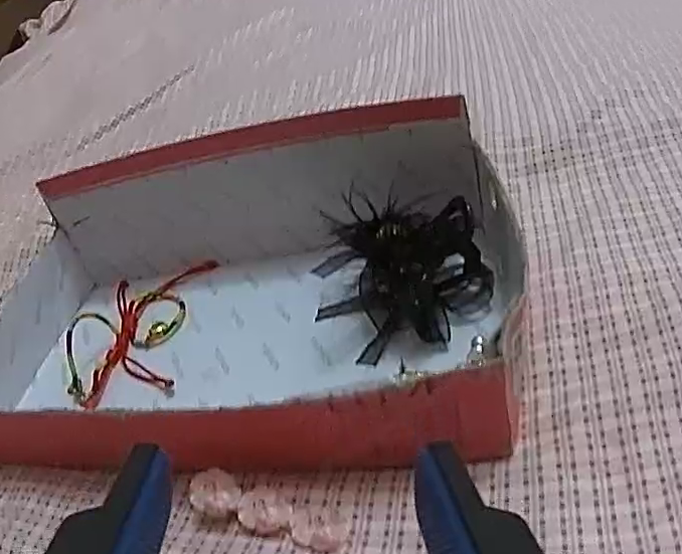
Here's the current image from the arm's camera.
<question>Check: the surface at (507, 147) nearer than 0.23m to camera? (Y/N)</question>
<answer>N</answer>
<question>Check: the surface at (259, 520) nearer than 0.3m to camera? (Y/N)</question>
<answer>Y</answer>
<question>Check: the surface at (423, 424) nearer than 0.4m to camera? (Y/N)</question>
<answer>Y</answer>
<question>Check: the surface at (388, 265) nearer than 0.7m to camera? (Y/N)</question>
<answer>Y</answer>
<question>Check: the surface at (638, 21) nearer than 0.26m to camera? (Y/N)</question>
<answer>N</answer>
